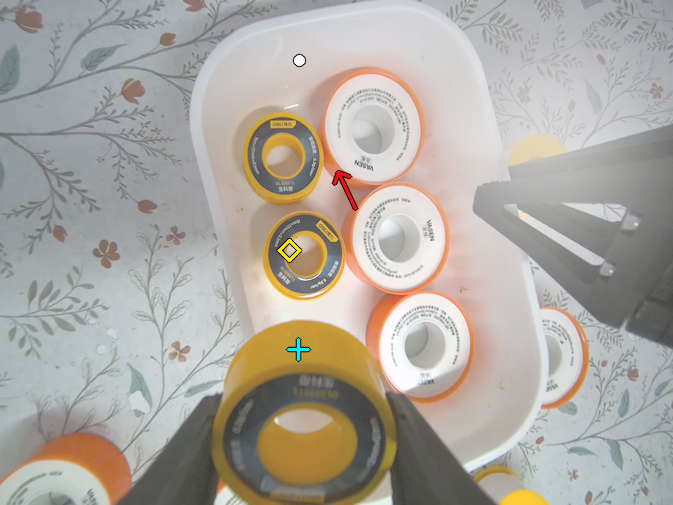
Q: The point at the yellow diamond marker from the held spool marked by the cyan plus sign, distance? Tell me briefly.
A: They're about 12.4 centimeters apart.
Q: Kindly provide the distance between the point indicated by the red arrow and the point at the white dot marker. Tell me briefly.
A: I get 6.9 centimeters.
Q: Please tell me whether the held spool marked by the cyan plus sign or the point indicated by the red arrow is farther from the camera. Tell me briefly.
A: The more distant is the point indicated by the red arrow.
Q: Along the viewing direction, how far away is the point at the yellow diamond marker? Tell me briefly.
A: Looks like 19.9 centimeters.
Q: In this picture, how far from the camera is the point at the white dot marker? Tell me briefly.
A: About 17.4 centimeters from the camera.
